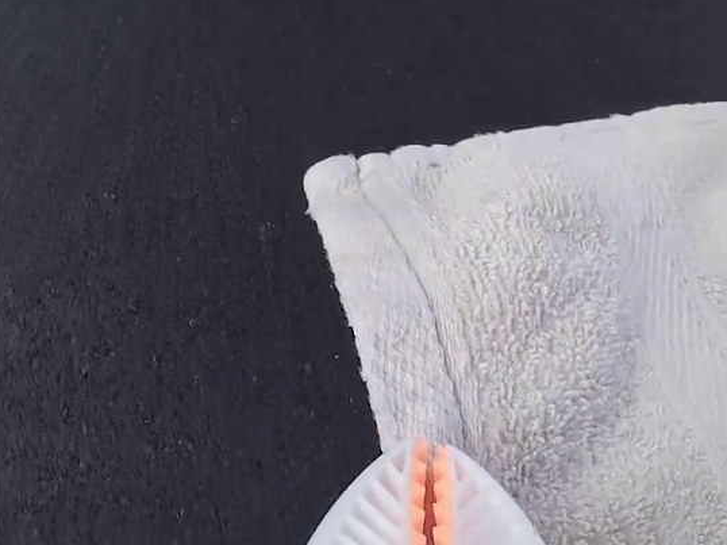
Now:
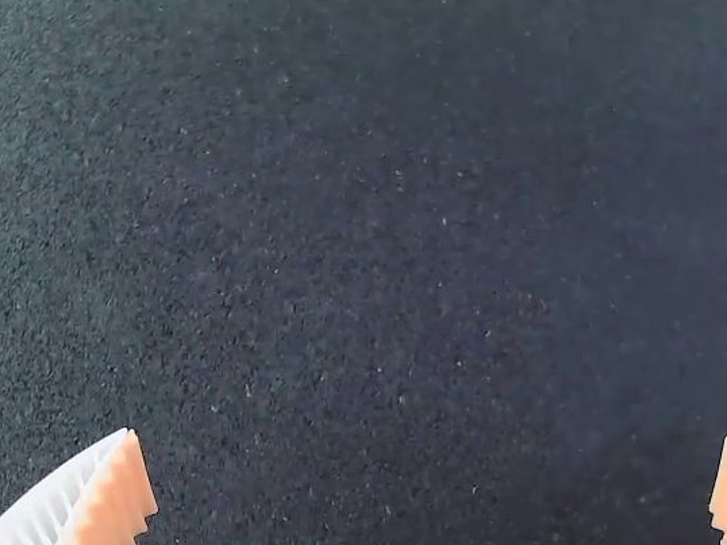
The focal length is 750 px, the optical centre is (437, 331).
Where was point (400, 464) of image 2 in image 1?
out of view
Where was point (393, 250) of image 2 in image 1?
[37, 485]
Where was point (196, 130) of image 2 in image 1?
out of view
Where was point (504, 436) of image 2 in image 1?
out of view
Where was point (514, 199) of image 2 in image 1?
[159, 371]
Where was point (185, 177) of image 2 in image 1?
out of view
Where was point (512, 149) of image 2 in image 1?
[154, 289]
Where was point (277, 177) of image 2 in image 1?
out of view
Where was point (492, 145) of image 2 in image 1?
[128, 291]
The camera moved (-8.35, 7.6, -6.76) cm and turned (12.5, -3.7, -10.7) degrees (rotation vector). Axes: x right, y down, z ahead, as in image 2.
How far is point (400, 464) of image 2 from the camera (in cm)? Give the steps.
In image 1: out of view, so can't triangulate
Depth by eye ~ 19.2 cm
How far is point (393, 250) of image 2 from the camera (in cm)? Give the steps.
In image 1: (37, 485)
Lens distortion: too large to triangulate
Depth by eye ~ 21.7 cm
